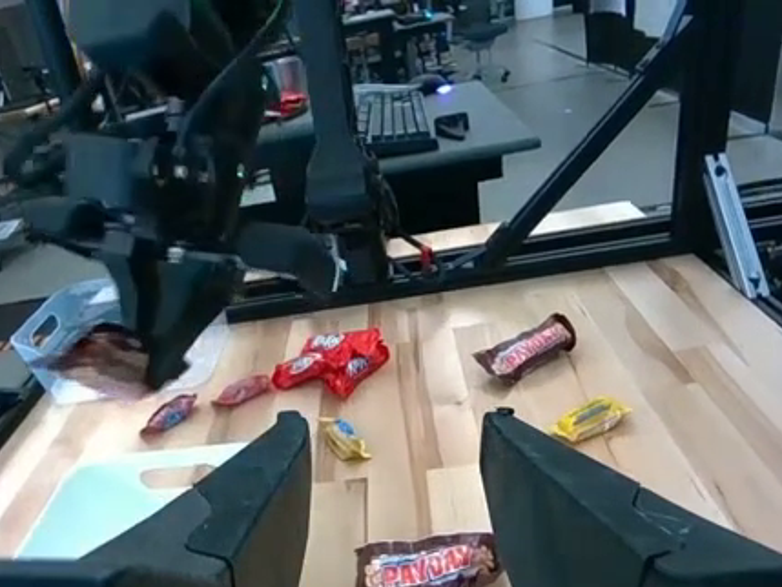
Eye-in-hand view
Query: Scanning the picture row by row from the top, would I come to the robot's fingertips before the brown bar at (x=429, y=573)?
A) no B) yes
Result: B) yes
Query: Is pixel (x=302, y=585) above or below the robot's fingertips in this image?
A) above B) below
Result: B) below
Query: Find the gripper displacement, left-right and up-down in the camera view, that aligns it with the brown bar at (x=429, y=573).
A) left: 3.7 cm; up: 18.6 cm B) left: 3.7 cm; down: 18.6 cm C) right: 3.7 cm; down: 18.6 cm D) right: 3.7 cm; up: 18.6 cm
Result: C) right: 3.7 cm; down: 18.6 cm
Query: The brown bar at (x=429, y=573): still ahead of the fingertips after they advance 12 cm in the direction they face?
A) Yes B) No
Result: A) Yes
